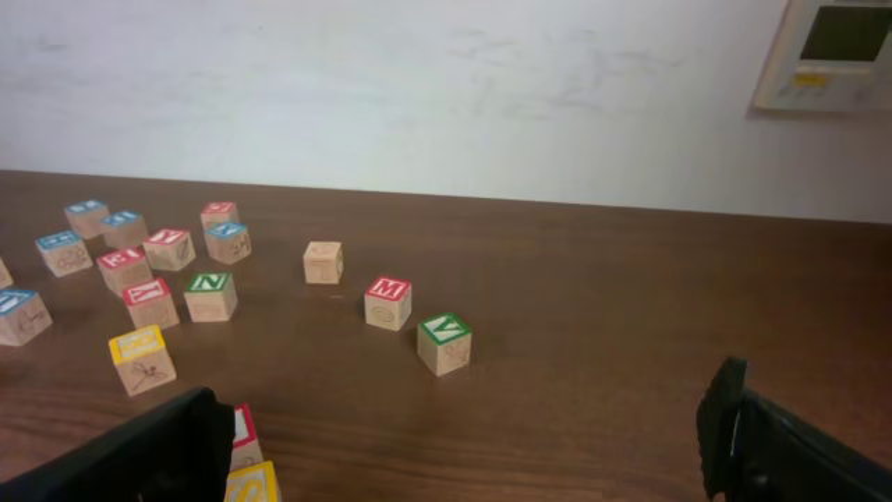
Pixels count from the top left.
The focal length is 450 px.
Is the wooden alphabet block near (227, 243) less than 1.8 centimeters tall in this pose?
No
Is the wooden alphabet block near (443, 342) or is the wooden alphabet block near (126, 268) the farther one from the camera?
wooden alphabet block near (126, 268)
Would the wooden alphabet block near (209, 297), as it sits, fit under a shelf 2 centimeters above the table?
No
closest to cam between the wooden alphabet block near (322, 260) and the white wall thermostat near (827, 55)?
wooden alphabet block
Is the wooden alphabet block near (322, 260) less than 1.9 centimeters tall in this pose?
No
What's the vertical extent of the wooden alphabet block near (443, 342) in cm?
3.1
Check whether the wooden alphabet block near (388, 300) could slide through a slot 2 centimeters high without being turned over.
No
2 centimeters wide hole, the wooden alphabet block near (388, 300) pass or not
No
